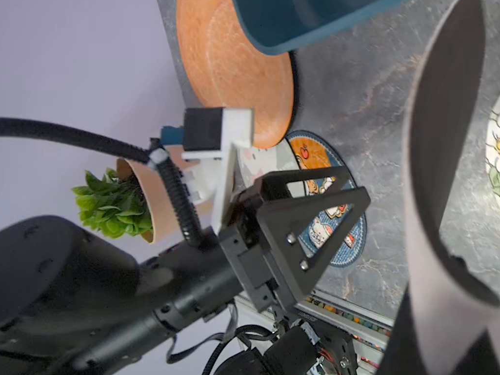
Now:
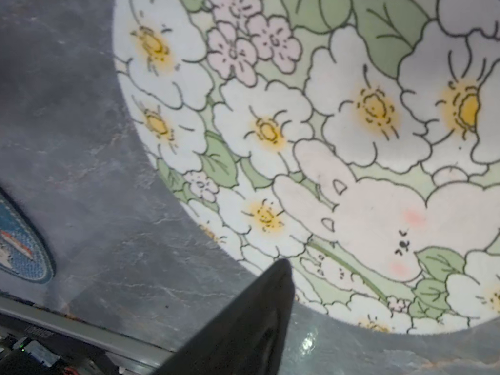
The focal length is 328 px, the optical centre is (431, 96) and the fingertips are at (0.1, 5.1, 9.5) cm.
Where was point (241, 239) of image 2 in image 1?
out of view
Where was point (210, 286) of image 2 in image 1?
[486, 262]
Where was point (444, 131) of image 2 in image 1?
out of view
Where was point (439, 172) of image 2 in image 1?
out of view
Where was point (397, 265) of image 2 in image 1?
out of view
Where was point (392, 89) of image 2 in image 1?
out of view
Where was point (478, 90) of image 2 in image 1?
out of view
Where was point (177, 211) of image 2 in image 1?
[487, 202]
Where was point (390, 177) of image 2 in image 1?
out of view
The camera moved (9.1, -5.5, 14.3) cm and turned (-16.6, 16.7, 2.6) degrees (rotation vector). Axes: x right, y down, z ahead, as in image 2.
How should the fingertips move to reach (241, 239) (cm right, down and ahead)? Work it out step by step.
Match in image 1: out of view, so can't triangulate
Depth: about 15.9 cm
Right of the camera: about -9.2 cm
Down from the camera: about 6.5 cm
Offset = (right, down, depth) - fingertips = (-9.2, 6.5, 15.9) - (0.1, 5.1, 9.5) = (-9.3, 1.4, 6.4) cm
Is that point where the fingertips would close? no
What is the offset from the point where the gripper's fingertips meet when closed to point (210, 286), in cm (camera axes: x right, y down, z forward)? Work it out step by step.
Match in image 1: (486, 262)
Lens distortion: small
Without the rotation = (486, 262) rotated by (16.6, -16.7, -2.6) degrees = (393, 154)
Parallax in x = 393 - 210 = 183 px
Pixels from centre = 393 - 431 = -38 px
Depth = (focal length * move right - pixels from centre * move ahead) / parallax = (328 * 9.1 - (-38) * 14.3) / 183 = (2984.8 - (-543.4)) / 183 = 3528.2 / 183 = 19.3 cm
Right of the camera: about -13.0 cm
Down from the camera: about 10.5 cm
Offset = (right, down, depth) - fingertips = (-13.0, 10.5, 19.3) - (0.1, 5.1, 9.5) = (-13.1, 5.4, 9.8) cm
Is that point where the fingertips would close? no
